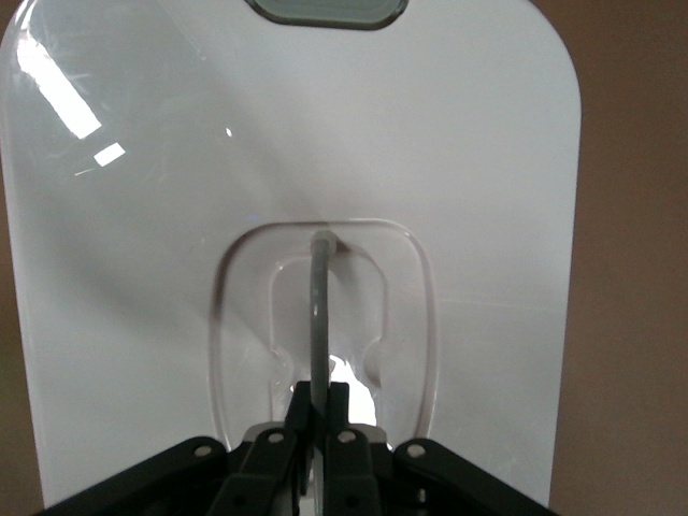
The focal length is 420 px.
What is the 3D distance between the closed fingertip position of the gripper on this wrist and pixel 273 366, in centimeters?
2.9

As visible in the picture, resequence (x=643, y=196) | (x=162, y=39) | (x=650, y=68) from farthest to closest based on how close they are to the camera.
(x=643, y=196)
(x=650, y=68)
(x=162, y=39)

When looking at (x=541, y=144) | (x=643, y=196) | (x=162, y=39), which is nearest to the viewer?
(x=162, y=39)

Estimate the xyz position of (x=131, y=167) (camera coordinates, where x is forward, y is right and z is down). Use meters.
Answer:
(0.149, -0.078, -0.034)

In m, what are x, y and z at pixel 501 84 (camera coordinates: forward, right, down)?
(0.171, 0.064, -0.074)

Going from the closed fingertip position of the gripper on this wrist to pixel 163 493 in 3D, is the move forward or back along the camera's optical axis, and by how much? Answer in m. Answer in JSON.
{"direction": "back", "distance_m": 0.068}

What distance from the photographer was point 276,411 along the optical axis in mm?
173

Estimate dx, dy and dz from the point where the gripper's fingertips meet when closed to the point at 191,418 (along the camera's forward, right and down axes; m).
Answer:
(0.002, -0.052, 0.000)

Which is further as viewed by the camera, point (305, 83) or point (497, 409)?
point (497, 409)

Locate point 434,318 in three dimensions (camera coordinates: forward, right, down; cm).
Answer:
(18.1, 3.8, 2.4)

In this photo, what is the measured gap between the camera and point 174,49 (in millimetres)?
146

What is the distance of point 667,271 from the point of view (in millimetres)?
416

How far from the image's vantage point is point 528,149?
17.8 centimetres

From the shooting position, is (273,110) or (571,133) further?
(571,133)

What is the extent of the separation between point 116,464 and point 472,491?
0.144 meters

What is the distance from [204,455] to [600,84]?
42.8cm

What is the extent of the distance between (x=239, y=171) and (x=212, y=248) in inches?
1.21

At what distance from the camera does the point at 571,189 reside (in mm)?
185

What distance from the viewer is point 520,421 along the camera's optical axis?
0.657 feet

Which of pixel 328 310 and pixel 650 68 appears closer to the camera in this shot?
pixel 328 310

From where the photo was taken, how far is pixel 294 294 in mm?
166

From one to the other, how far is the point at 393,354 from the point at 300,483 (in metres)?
0.070

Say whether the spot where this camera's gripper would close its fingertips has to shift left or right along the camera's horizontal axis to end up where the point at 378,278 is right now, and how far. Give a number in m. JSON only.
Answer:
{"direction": "right", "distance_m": 0.024}

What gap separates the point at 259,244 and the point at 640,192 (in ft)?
1.301

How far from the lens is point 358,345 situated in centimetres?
17.7

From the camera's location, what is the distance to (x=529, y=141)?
0.583 ft

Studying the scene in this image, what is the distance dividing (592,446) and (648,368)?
0.113 m
